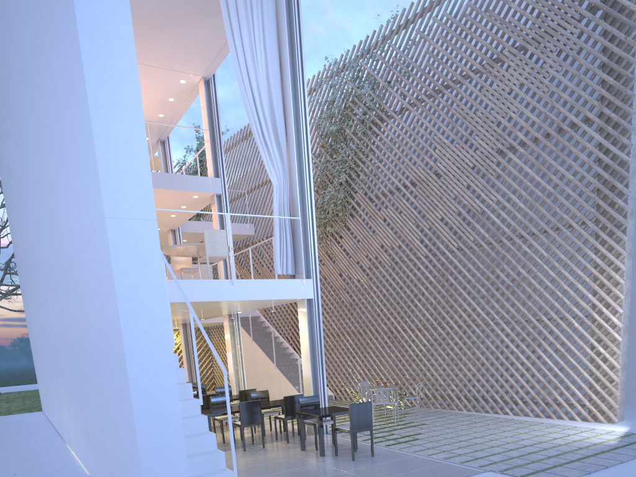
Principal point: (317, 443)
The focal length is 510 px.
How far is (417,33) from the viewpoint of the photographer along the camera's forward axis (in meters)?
5.16

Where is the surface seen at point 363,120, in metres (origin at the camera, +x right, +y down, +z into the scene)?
(0.52, -3.72, 5.89)

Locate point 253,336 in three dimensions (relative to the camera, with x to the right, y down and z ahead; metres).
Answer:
(-0.99, -1.65, 7.89)

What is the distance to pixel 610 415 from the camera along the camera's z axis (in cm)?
434

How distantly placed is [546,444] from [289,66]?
366 centimetres

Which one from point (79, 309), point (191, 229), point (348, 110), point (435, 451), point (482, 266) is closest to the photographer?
point (79, 309)

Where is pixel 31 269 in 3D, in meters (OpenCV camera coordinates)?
(-3.08, -1.87, 5.49)

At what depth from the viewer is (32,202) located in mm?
4148

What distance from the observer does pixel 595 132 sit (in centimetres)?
406

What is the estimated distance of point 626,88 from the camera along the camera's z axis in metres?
3.88

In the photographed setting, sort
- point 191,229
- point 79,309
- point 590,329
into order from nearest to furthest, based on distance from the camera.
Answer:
point 79,309 → point 590,329 → point 191,229

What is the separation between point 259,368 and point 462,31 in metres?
4.54

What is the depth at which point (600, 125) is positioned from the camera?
13.2 feet

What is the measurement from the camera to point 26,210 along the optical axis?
4795 millimetres

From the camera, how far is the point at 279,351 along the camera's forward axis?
777cm

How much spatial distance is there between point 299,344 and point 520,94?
420 cm

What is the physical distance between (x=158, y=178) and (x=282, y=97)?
72.4 inches

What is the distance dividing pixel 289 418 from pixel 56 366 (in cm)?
226

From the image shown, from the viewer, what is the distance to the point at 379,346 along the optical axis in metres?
6.37

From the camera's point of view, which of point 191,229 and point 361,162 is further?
point 191,229

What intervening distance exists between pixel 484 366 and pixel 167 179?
14.4ft

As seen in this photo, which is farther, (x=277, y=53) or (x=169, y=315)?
(x=277, y=53)

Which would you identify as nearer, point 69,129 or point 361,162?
point 69,129
